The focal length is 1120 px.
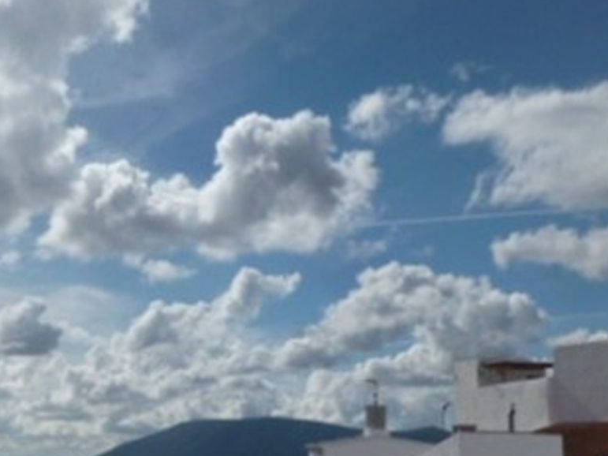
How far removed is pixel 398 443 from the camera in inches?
1781

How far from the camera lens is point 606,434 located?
46.7m

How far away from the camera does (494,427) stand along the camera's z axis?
52581mm

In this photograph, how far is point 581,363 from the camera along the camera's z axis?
50369 millimetres
